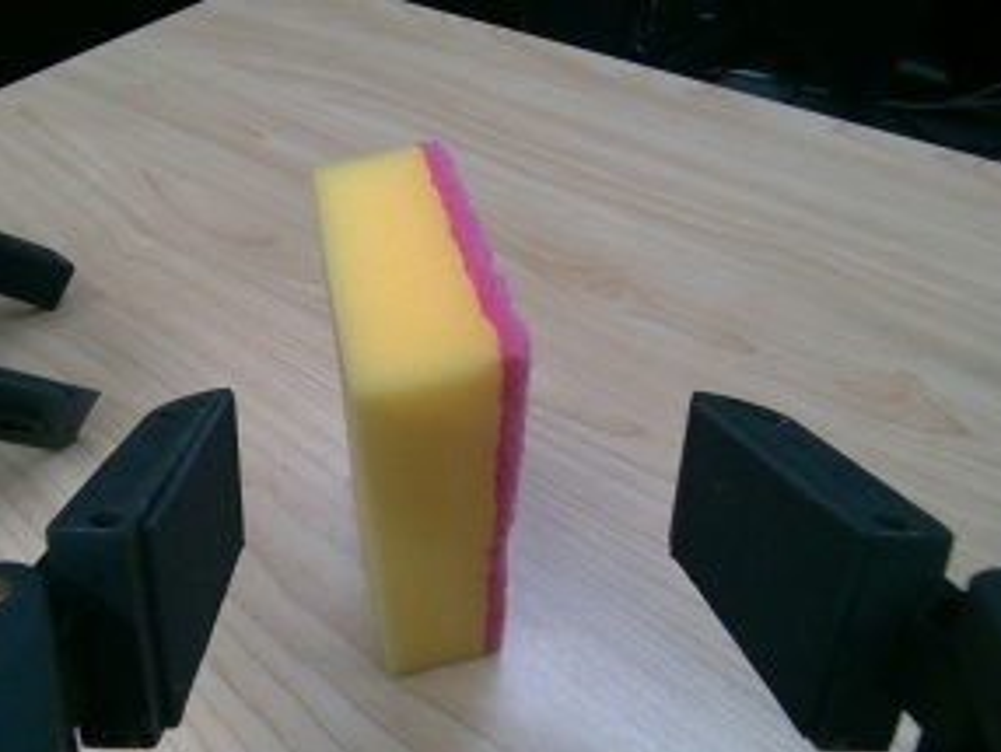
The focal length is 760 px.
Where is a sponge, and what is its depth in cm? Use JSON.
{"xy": [432, 334], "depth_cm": 12.2}
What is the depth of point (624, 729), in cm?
18.5
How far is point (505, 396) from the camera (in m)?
0.122
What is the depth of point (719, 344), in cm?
27.1
